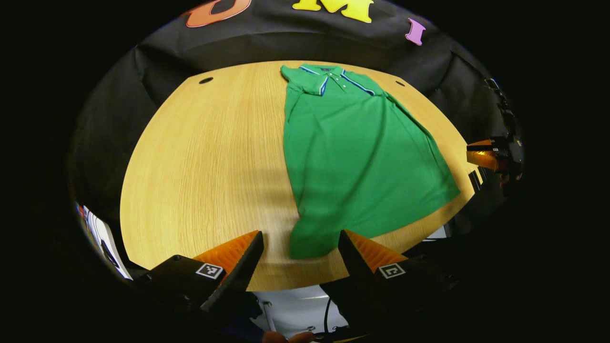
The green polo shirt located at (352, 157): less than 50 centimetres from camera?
yes
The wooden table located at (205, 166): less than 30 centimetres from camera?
yes
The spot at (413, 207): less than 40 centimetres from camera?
yes
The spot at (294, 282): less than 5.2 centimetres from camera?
no
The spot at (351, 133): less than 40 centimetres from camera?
yes
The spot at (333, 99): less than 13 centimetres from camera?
no
